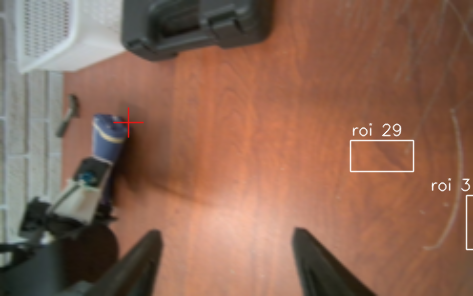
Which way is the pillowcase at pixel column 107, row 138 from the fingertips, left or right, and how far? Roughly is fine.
9 inches left
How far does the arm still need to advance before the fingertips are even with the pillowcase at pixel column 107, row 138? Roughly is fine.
about 9 inches
